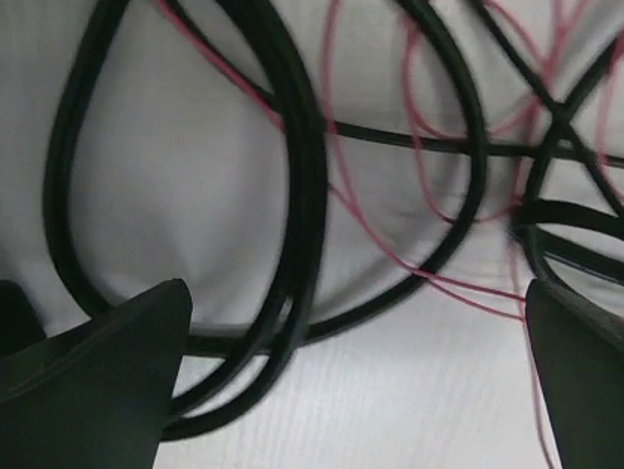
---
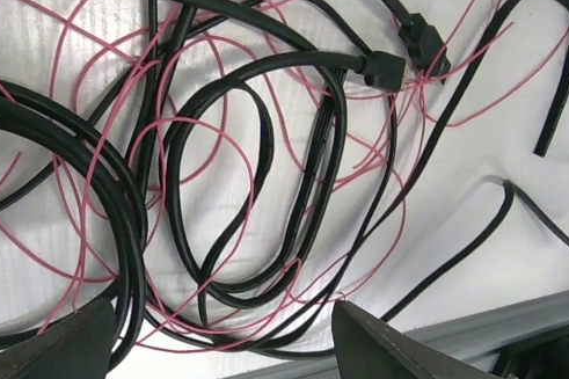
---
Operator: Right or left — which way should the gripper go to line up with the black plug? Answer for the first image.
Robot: Left
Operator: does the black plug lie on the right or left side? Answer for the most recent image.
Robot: Right
